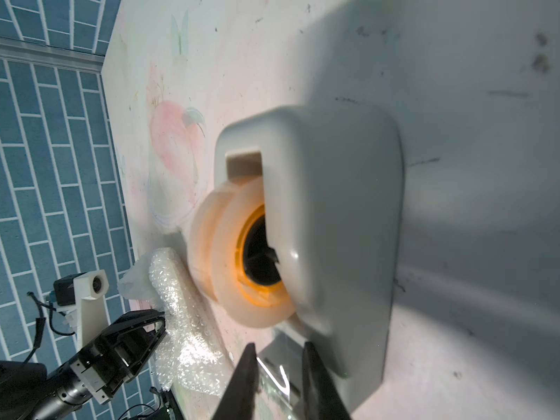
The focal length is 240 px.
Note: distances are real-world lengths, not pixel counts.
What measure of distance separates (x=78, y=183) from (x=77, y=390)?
0.502 meters

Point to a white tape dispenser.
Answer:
(341, 217)

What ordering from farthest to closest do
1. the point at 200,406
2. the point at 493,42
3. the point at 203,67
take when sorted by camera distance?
the point at 200,406 → the point at 203,67 → the point at 493,42

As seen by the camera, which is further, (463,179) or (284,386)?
(284,386)

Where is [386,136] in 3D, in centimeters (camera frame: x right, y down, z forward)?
(3.7, -2.4, 8.5)

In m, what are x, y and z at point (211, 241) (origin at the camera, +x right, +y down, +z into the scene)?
(-0.022, 0.010, 0.074)

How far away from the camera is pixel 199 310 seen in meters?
0.252

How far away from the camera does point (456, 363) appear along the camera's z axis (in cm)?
8.6

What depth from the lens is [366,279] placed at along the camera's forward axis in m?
0.086

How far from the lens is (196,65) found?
19.8 centimetres

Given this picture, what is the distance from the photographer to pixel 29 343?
0.546 metres

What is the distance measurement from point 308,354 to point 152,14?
338mm

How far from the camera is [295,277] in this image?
0.236ft

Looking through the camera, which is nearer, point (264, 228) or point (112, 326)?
point (264, 228)

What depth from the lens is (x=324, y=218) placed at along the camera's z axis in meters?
0.071

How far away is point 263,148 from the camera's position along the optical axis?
72 mm

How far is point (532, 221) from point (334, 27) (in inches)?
3.75

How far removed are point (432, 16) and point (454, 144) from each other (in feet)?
0.127
